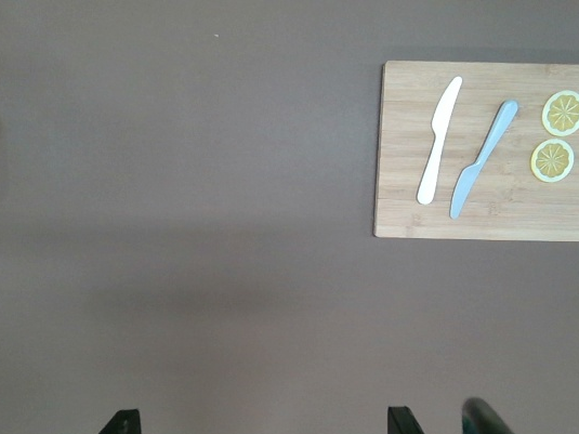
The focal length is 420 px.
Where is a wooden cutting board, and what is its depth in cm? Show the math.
Position in the image: (511, 206)
Edge pixels: (500, 239), (504, 64)
Size in pixels = sqrt((504 - 500)**2 + (239 - 64)**2) = 175 px
Actual size ~ 23.8 cm
Distance from the camera = focal length * actual size / size in pixels = 420 * 23.8 / 175 = 57.1 cm
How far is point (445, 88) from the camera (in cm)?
55.9
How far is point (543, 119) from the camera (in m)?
0.568
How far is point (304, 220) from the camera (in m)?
0.610
